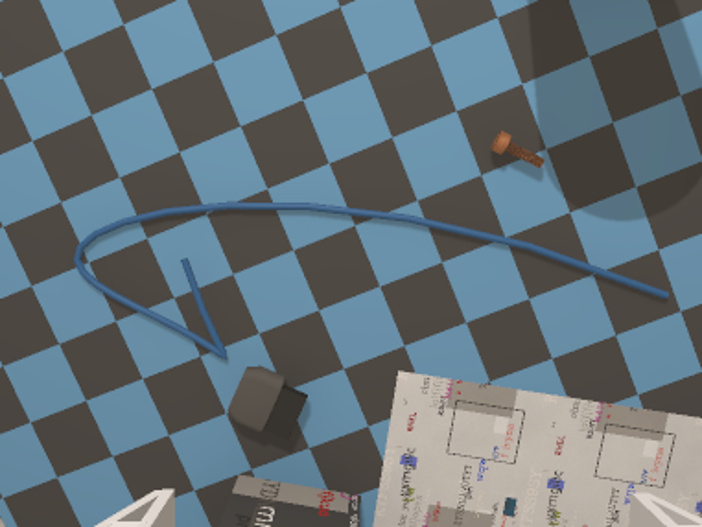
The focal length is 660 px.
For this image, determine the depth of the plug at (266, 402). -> Approx. 12 in
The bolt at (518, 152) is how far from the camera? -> Approx. 11 in
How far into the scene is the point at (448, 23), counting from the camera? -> Approx. 11 in
